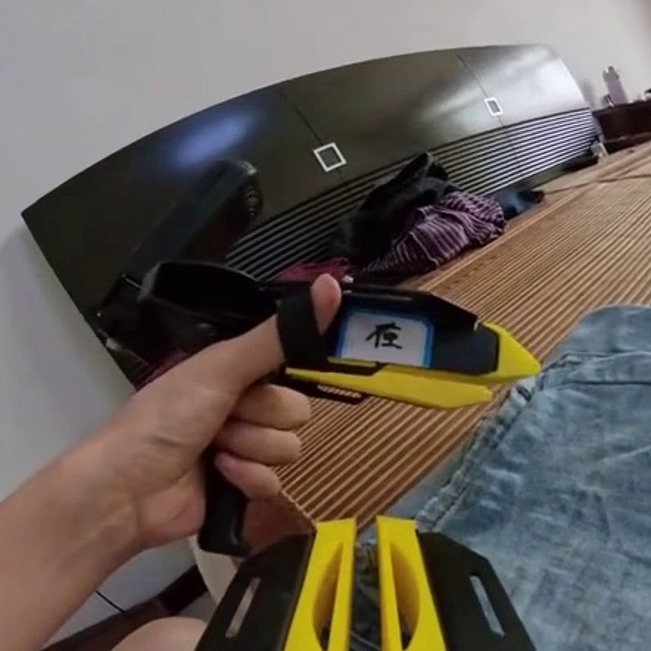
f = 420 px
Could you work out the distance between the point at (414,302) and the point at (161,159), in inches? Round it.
37

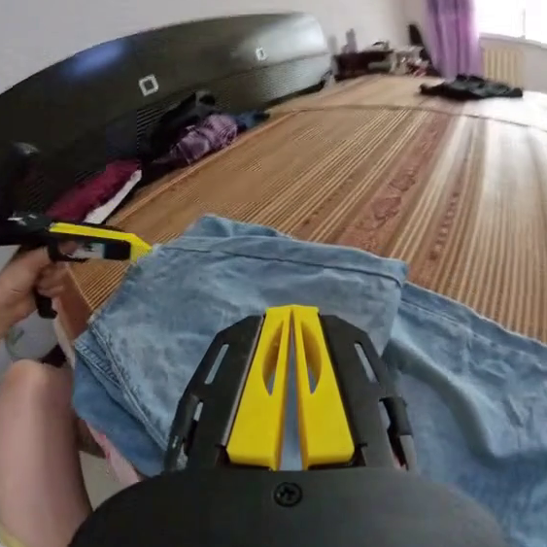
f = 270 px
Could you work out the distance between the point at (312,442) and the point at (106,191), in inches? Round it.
30

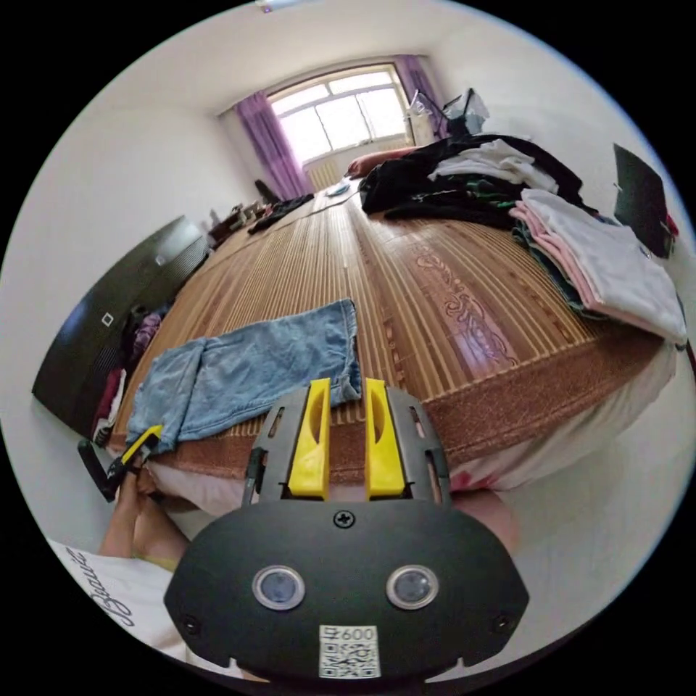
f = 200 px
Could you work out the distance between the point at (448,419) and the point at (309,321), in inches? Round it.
10

